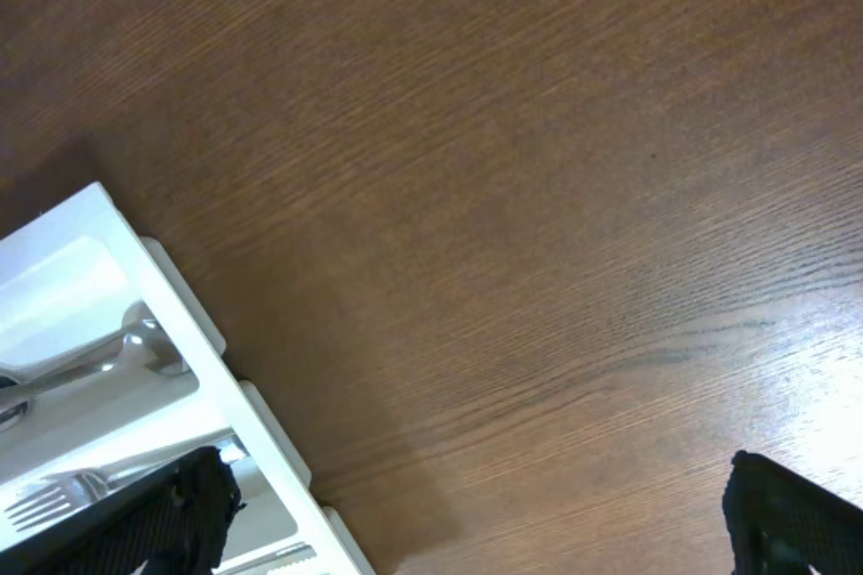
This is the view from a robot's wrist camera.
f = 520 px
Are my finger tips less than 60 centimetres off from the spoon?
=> Yep.
